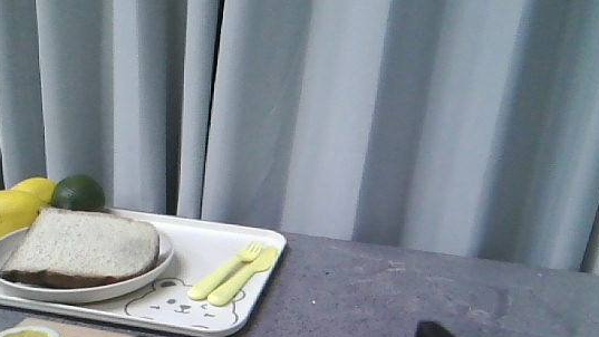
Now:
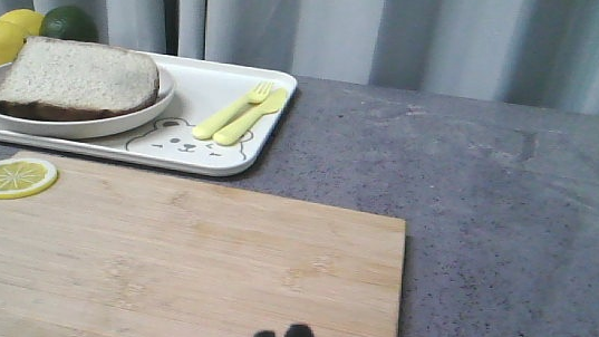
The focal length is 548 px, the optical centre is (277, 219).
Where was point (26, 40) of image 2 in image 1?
[39, 212]
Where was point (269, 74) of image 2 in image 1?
[260, 232]
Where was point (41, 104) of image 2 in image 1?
[50, 272]
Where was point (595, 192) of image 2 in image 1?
out of view
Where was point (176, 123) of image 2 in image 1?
[173, 283]
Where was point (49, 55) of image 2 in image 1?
[60, 225]
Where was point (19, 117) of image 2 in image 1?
[28, 285]
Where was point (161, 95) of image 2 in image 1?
[160, 258]
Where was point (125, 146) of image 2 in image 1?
[124, 309]
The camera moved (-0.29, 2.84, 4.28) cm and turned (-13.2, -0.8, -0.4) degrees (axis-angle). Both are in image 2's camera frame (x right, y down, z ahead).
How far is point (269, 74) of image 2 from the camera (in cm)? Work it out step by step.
Same point in image 1: (260, 232)
Lens distortion: small
Without the rotation = (260, 232) rotated by (13.2, 0.8, 0.4) degrees = (268, 104)
Shift in y = 104 - 74 = 30 px
Pixels from centre = 104 - 219 = -115 px
Depth = (focal length * move down - pixels from centre * move ahead) / shift = (548 * 2.84 - (-115) * 4.28) / 30 = (1556.32 - (-492.2)) / 30 = 2048.52 / 30 = 68.3 cm
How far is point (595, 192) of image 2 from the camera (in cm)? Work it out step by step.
Same point in image 1: out of view, so can't triangulate
Depth ~ 50.6 cm
